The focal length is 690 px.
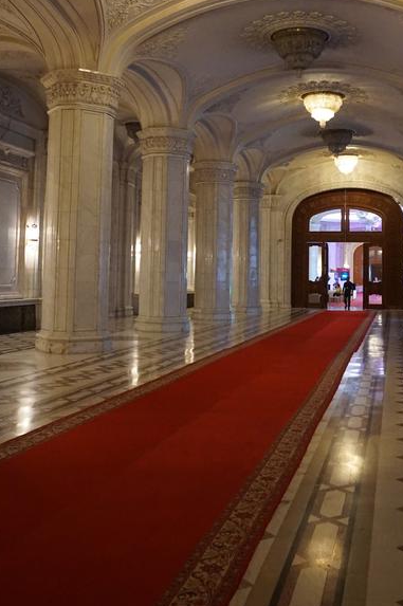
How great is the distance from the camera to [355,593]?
2.41m

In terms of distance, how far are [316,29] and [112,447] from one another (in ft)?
24.2

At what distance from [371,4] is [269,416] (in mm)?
5981

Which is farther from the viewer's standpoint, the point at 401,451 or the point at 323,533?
the point at 401,451

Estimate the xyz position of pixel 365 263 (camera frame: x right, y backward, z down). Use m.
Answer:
(5.80, -23.94, -1.39)

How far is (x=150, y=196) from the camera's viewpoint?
479 inches

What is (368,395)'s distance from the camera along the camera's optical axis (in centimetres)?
628

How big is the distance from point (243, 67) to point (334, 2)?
111 inches

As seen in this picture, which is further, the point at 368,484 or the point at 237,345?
the point at 237,345

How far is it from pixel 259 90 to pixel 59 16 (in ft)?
18.1

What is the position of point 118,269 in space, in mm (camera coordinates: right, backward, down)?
(-1970, -16647, -841)

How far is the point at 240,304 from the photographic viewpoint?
61.4 ft

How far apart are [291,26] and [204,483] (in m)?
7.71

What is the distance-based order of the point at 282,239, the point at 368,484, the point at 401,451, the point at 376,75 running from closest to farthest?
the point at 368,484 → the point at 401,451 → the point at 376,75 → the point at 282,239

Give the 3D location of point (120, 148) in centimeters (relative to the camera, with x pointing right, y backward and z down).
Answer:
(-197, -1647, -375)

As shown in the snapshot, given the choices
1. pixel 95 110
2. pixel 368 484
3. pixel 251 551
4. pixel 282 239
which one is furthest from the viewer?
pixel 282 239

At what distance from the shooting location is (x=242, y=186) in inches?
739

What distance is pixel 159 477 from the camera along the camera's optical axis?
3662 millimetres

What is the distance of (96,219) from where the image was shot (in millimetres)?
9025

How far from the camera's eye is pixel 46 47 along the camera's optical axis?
874cm

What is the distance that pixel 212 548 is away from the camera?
275 cm

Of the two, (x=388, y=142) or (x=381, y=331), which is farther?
(x=388, y=142)

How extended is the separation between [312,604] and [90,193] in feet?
23.9
